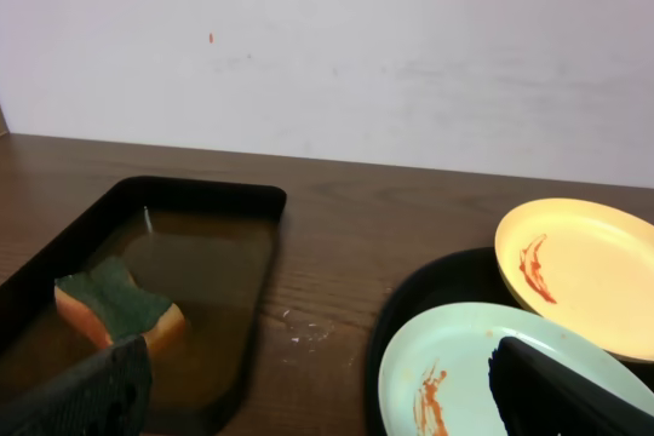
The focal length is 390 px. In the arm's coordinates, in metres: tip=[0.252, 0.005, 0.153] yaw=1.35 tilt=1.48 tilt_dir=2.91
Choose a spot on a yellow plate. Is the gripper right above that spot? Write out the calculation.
Yellow plate: pixel (597, 270)
Where the gripper would land: below the picture
Offset right in the picture: about 0.269 m
Offset up in the picture: about 0.225 m
Picture right, in the arm's axes = (cos(yaw), sin(yaw)) = (cos(1.35), sin(1.35)) = (0.219, 0.976)
Picture up, in the arm's axes = (-sin(yaw), cos(yaw)) = (-0.976, 0.219)
Move = offset right * picture right + offset up * picture up = 0.269 * (0.219, 0.976) + 0.225 * (-0.976, 0.219) = (-0.161, 0.312) m
Target = tip + move = (0.252, 0.005) + (-0.161, 0.312) = (0.091, 0.317) m
Distance to move = sqrt((-0.161)^2 + 0.312^2) = 0.351 m
Lined up (within 0.02 m)? 0.351 >= 0.02, so no
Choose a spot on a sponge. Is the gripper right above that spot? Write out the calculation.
Sponge: pixel (109, 309)
Where the gripper would land: below the picture
Offset right in the picture: about -0.147 m
Offset up in the picture: about 0.147 m
Picture right, in the arm's axes = (cos(yaw), sin(yaw)) = (cos(1.35), sin(1.35)) = (0.219, 0.976)
Picture up, in the arm's axes = (-sin(yaw), cos(yaw)) = (-0.976, 0.219)
Move = offset right * picture right + offset up * picture up = -0.147 * (0.219, 0.976) + 0.147 * (-0.976, 0.219) = (-0.176, -0.111) m
Target = tip + move = (0.252, 0.005) + (-0.176, -0.111) = (0.076, -0.106) m
Distance to move = sqrt((-0.176)^2 + (-0.111)^2) = 0.208 m
Lined up (within 0.02 m)? 0.208 >= 0.02, so no
